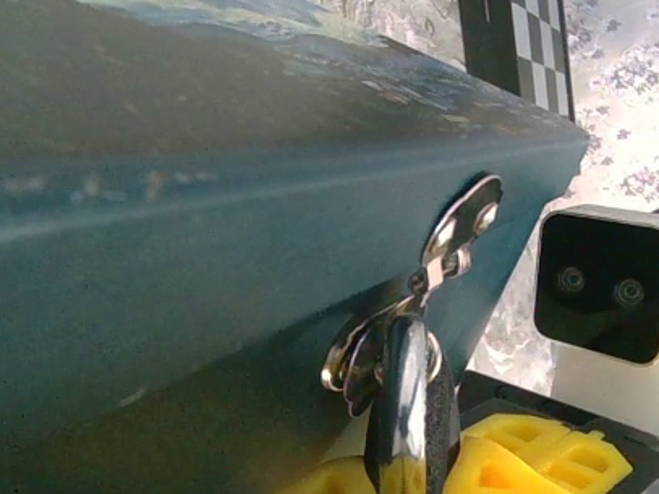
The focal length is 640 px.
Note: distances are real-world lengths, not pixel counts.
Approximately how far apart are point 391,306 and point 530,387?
0.517 m

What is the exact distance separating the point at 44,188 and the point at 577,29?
73.3 centimetres

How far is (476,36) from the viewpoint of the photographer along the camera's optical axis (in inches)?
18.60

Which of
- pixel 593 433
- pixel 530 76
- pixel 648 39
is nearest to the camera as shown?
pixel 593 433

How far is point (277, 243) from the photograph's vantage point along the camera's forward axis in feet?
0.222

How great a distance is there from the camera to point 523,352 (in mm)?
558

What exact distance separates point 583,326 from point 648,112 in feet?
1.817

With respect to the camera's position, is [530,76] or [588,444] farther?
[530,76]

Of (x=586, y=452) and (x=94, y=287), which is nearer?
(x=94, y=287)

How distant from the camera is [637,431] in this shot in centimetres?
16.6

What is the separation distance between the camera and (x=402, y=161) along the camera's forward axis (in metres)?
0.081

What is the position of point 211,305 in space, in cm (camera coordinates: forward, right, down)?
(6.5, -1.2, 0.6)

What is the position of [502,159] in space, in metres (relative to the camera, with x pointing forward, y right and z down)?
(0.109, 0.030, -0.015)

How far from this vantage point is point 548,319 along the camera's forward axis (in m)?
0.196

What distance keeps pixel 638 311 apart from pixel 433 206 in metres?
0.112

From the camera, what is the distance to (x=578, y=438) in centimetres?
16.0

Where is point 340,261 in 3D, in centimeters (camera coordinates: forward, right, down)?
(8.0, 0.2, 0.2)

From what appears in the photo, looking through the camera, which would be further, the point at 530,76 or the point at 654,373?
the point at 530,76

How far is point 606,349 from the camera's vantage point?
7.19 inches

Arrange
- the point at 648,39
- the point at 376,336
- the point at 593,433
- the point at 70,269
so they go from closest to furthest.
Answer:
the point at 70,269, the point at 376,336, the point at 593,433, the point at 648,39

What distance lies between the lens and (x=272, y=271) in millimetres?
69

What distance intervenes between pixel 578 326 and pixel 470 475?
123mm

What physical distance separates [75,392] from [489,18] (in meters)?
0.469
